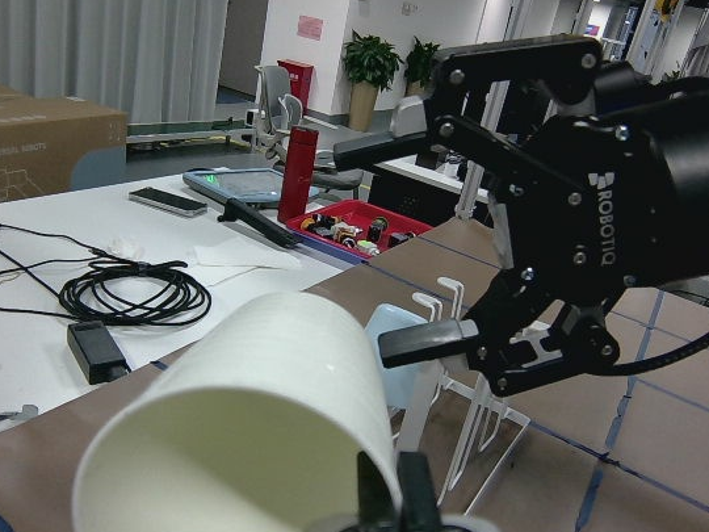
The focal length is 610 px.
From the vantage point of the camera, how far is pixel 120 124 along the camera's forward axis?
10.402 ft

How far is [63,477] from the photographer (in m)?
0.52

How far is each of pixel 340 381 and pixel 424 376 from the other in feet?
1.24

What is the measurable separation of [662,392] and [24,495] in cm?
81.5

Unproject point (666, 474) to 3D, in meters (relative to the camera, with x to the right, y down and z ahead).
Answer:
(0.361, 0.242, 0.702)

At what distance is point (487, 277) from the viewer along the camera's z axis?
1158 millimetres

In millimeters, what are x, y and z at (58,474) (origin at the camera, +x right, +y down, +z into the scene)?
(-256, 181, 524)

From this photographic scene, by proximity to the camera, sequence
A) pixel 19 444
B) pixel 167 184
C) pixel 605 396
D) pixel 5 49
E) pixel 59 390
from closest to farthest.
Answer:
pixel 19 444 → pixel 59 390 → pixel 605 396 → pixel 167 184 → pixel 5 49

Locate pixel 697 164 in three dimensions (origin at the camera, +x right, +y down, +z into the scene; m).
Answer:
(0.125, -0.037, 0.221)

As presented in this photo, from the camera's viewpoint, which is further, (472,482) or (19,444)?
(472,482)

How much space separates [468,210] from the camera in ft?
4.73

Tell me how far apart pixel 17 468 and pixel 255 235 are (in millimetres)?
831

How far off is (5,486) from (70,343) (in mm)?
335

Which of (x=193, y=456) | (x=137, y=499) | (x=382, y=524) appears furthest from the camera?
(x=193, y=456)

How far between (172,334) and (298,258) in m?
0.40

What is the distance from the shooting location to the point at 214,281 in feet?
3.56

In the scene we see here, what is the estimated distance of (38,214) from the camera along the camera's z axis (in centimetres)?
119.6

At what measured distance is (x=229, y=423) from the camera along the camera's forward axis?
199mm

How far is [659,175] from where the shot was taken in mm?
225

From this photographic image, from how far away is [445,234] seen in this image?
134.0 centimetres

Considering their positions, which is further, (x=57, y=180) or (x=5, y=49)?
(x=5, y=49)

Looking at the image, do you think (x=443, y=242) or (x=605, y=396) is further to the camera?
(x=443, y=242)

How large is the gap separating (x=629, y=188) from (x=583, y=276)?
0.04 metres
